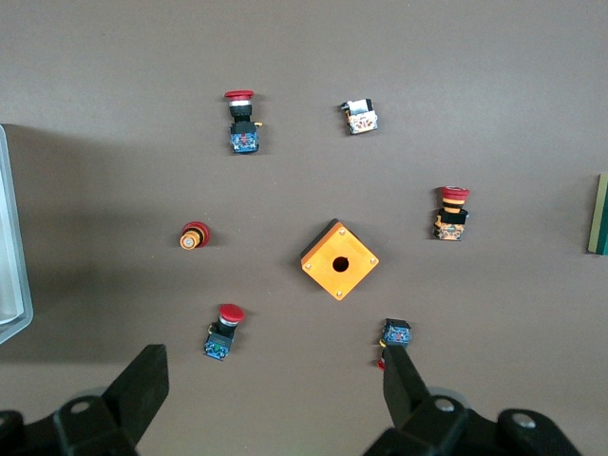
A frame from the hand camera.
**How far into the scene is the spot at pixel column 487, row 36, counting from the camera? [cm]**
49.5

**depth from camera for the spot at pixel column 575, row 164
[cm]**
54.1

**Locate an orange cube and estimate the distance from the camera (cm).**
column 340, row 259, 50.1 cm

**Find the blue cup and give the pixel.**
Not in frame.

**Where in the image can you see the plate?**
Not visible.

